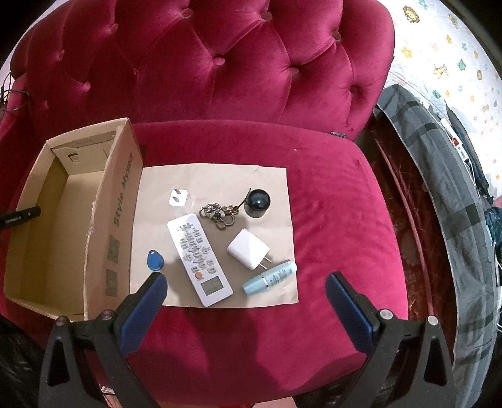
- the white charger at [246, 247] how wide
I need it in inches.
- Approximately 2 in.
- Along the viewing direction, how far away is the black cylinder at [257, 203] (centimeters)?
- Approximately 30 cm.
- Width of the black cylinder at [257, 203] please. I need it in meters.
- Approximately 0.04 m.
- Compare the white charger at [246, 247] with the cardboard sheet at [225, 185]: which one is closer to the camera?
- The white charger.
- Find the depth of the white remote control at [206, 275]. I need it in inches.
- Approximately 10 in.
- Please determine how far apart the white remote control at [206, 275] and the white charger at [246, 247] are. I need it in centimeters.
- Approximately 7 cm.
